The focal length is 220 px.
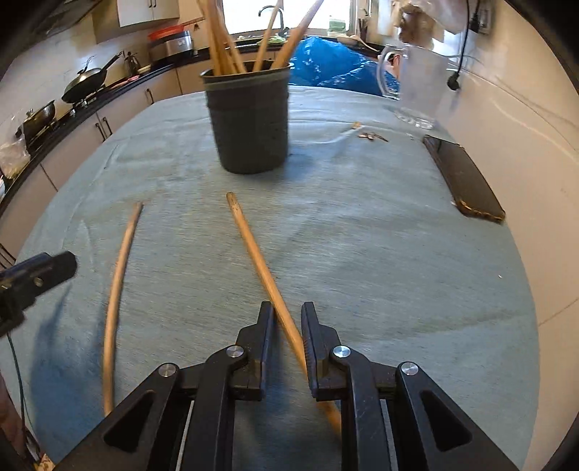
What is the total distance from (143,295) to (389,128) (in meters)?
0.361

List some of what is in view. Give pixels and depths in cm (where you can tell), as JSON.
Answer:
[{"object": "dark grey holder", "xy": [252, 127], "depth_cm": 16.3}, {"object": "dark flat phone-like slab", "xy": [465, 178], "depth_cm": 19.5}, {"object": "blue bag", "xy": [326, 62], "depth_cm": 51.4}, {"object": "clear jug", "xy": [416, 87]}]

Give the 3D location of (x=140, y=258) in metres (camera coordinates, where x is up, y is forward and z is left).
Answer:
(-0.007, 0.151, 0.116)

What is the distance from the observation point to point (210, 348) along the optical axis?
0.377 feet

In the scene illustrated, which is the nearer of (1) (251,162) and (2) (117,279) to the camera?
(2) (117,279)

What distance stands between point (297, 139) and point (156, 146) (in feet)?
0.672

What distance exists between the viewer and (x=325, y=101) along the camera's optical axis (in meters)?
0.326

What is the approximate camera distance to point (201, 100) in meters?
0.368

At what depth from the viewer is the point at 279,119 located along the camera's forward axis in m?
0.169

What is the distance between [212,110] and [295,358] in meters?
0.195

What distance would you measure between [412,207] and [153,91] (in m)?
1.539

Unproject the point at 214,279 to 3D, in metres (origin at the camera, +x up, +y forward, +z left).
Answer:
(-0.019, 0.141, 0.047)

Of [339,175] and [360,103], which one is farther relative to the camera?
[360,103]

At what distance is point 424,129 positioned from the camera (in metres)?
0.283

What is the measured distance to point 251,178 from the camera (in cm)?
19.8

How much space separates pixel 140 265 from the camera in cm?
14.8

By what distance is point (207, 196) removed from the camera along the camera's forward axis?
0.614 feet

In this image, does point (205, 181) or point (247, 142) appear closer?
point (247, 142)
